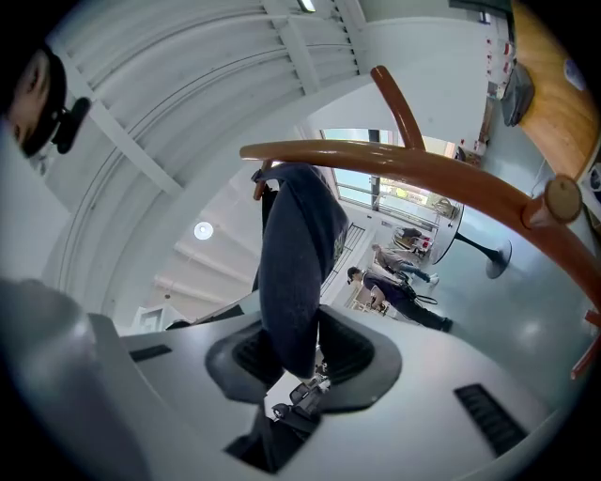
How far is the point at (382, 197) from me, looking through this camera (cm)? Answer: About 488.6 centimeters.
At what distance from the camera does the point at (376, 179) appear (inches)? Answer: I'd say 176.0 inches.
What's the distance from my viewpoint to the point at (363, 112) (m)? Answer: 2.688 meters.
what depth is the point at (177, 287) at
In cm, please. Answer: 453.3 centimeters, roughly.
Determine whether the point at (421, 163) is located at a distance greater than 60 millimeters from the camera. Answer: yes
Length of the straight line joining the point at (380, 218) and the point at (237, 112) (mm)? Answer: Close to 6036 millimeters.
